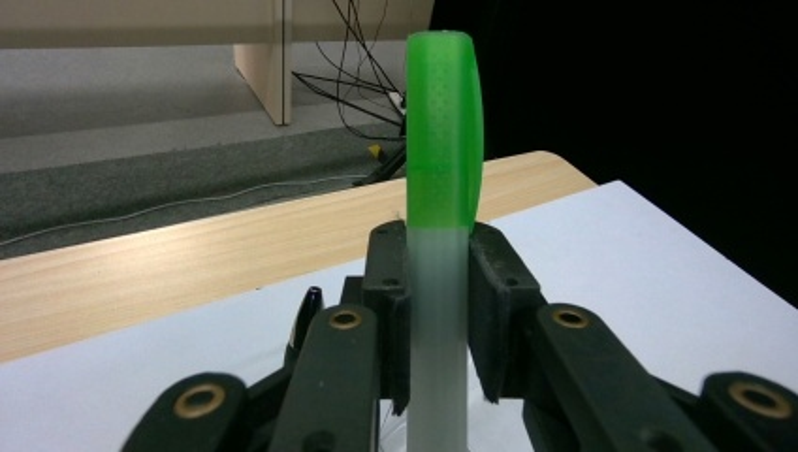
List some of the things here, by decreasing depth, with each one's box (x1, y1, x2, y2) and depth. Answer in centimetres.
- wooden desk: [0, 0, 433, 124]; 146.7 cm
- white paper sheet: [0, 183, 798, 452]; 32.4 cm
- wooden desk: [0, 151, 595, 362]; 26.4 cm

